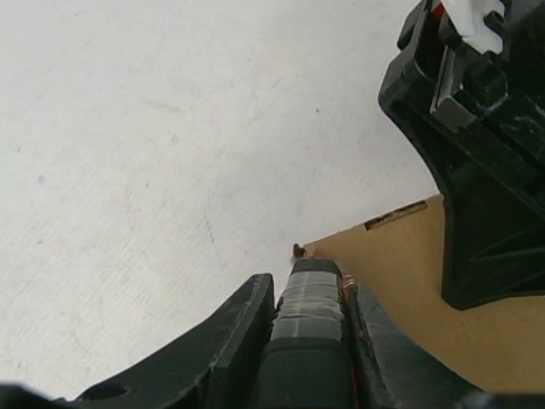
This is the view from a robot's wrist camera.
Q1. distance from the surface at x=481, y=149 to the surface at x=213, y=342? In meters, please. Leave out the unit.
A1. 0.085

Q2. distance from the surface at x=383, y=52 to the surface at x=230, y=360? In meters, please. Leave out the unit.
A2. 0.269

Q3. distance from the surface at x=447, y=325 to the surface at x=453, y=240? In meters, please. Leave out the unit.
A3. 0.061

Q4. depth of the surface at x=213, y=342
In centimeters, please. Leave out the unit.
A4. 9.9

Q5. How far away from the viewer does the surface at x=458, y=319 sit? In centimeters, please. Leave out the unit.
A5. 22.0

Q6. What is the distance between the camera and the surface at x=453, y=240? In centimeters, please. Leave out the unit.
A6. 17.6

